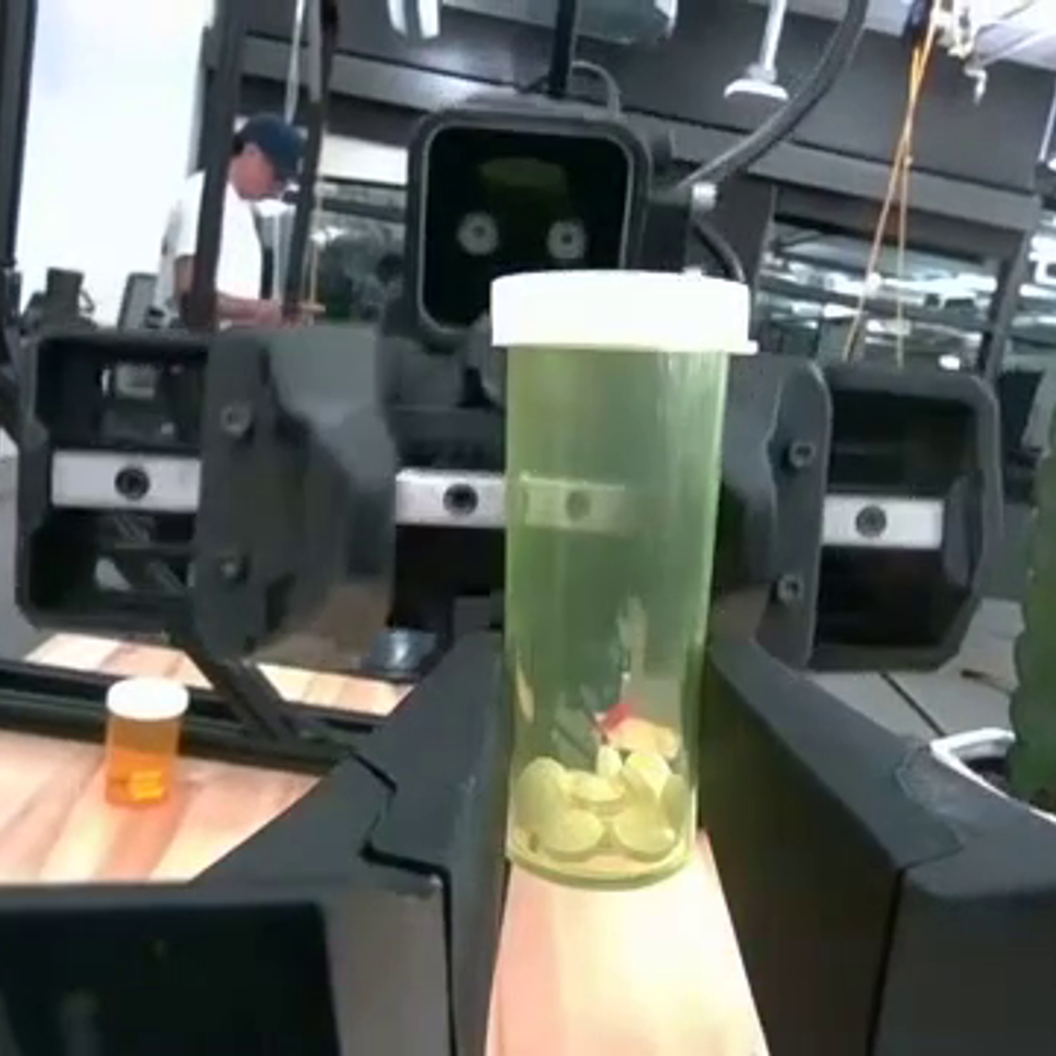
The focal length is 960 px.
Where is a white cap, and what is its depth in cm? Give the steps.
Location: (558, 309)
Endpoints: (490, 307), (748, 314)
Size in pixels = sqrt((748 - 490)^2 + (314 - 307)^2) = 258 px
Physical size: about 2.5 cm
Depth = focal length * physical size / size in pixels = 960 * 2.5 / 258 = 9.3 cm
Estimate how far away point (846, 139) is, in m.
4.567
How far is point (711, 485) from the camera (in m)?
0.095
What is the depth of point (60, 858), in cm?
50.2
